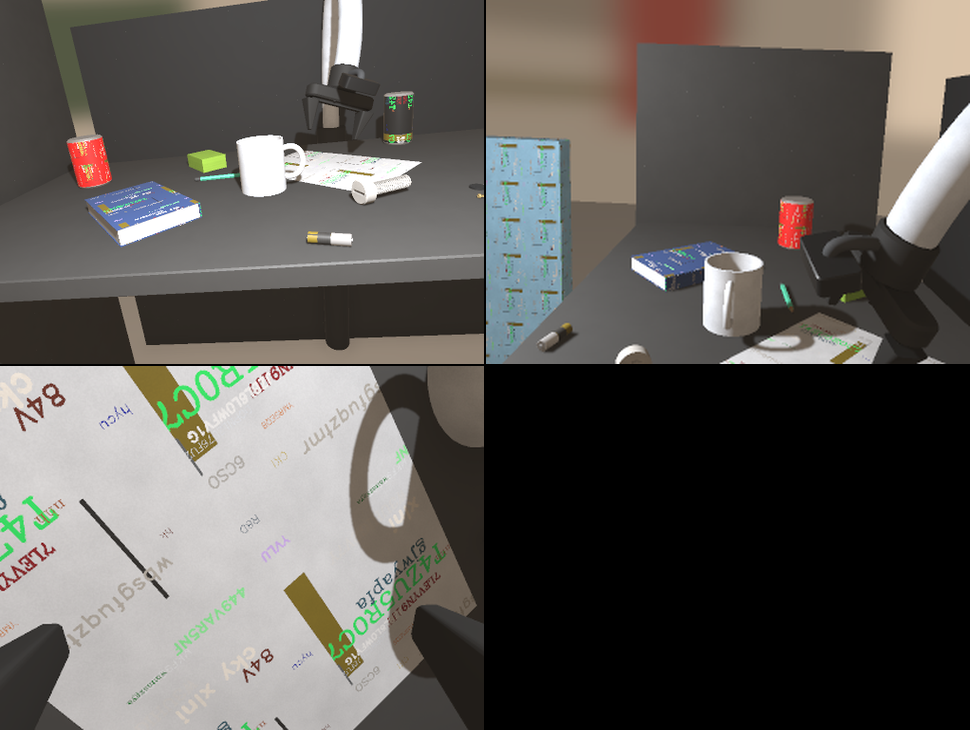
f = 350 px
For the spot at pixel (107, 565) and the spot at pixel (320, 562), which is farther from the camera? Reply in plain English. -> In this photo, of the spot at pixel (107, 565) and the spot at pixel (320, 562), the more distant one is the spot at pixel (320, 562).
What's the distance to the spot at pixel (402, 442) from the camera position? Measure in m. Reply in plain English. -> The spot at pixel (402, 442) is at a depth of 0.186 m.
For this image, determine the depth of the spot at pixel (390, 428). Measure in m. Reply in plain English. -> Looking through the camera, the spot at pixel (390, 428) is about 0.182 m away.
